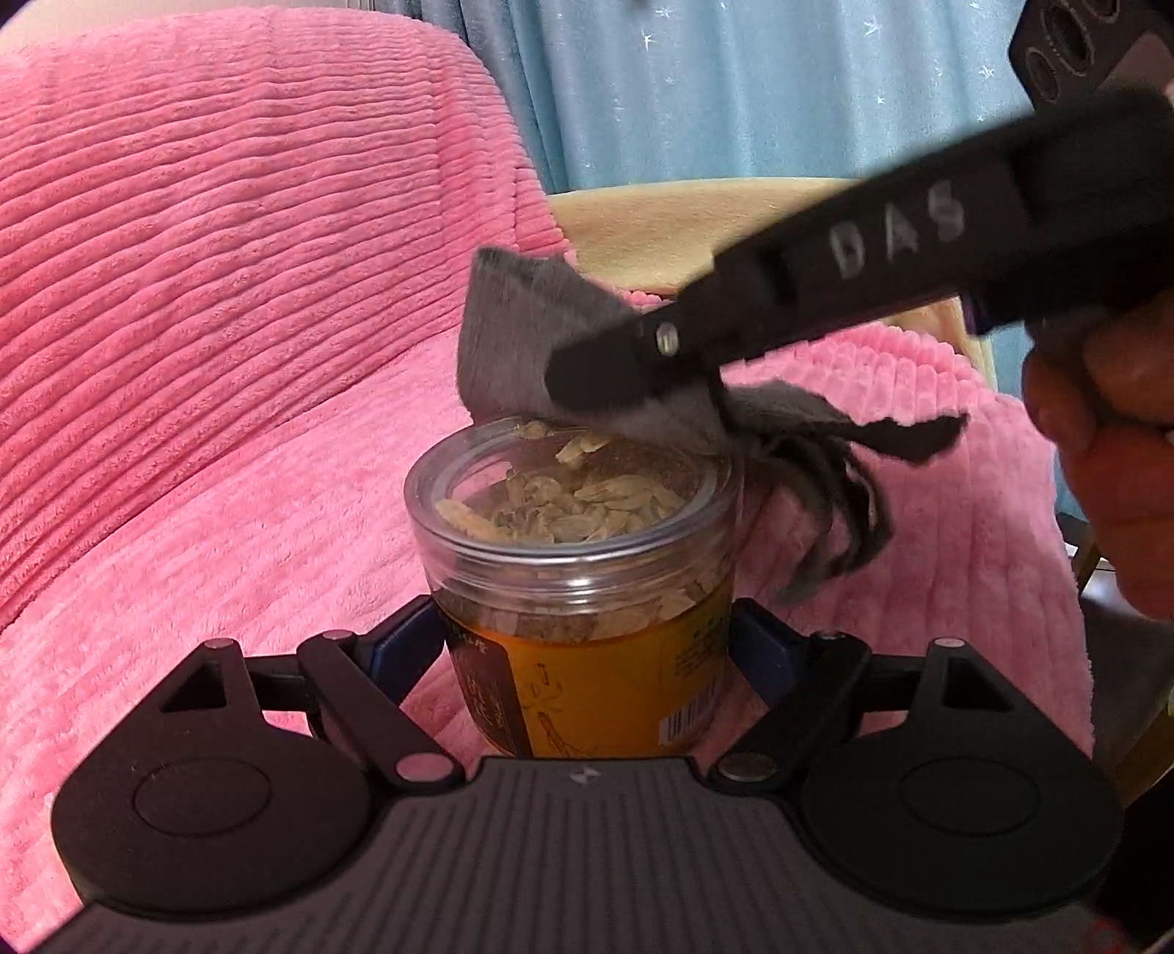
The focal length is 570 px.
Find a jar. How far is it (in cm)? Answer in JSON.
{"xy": [577, 558], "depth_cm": 10.4}
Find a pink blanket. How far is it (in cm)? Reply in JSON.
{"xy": [246, 210], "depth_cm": 32.3}
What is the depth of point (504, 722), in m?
0.125
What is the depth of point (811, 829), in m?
0.050
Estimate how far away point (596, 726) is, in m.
0.118
